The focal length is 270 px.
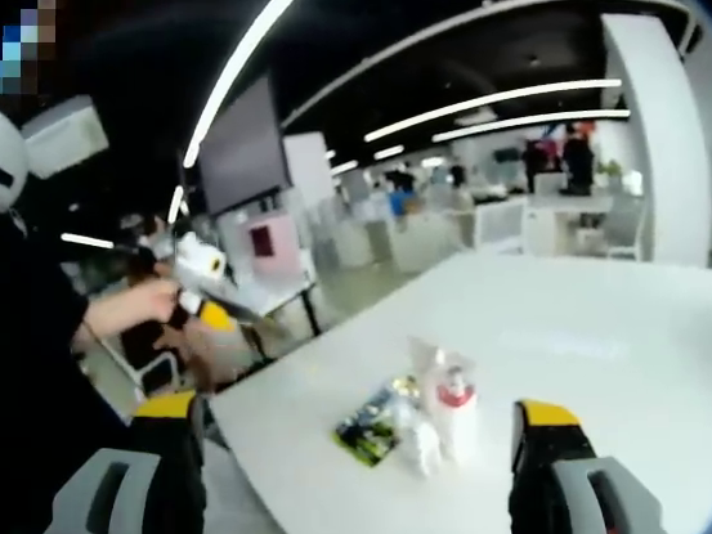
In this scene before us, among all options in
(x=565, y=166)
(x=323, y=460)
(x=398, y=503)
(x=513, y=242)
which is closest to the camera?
(x=398, y=503)

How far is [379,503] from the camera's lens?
256mm

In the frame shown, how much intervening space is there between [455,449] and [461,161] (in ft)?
18.31

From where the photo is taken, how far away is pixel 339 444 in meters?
0.38

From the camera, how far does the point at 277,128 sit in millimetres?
612

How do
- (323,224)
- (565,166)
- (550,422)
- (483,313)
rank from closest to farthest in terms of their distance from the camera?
(550,422), (483,313), (565,166), (323,224)

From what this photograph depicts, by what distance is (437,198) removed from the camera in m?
3.91

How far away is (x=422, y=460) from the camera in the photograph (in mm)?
266

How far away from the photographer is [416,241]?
9.622 feet

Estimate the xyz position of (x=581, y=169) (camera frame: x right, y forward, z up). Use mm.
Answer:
(2959, 2513, 1324)

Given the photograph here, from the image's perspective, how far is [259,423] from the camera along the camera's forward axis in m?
0.46

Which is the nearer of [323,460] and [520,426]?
[520,426]

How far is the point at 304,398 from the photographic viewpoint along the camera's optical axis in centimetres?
52.2

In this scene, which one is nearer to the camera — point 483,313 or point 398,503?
point 398,503

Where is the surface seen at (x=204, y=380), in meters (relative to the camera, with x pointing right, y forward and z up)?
(-1.008, 1.494, -0.742)

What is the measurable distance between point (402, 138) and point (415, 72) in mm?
2215

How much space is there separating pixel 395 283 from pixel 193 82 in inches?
127.66

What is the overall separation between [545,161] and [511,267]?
3762 mm

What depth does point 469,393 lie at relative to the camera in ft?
0.90

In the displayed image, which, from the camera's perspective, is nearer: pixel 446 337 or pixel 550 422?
pixel 550 422

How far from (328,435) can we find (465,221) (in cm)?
249.3

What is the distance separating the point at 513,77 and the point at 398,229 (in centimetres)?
344.3

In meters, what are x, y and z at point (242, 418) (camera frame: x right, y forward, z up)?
(-0.242, 0.480, -0.321)
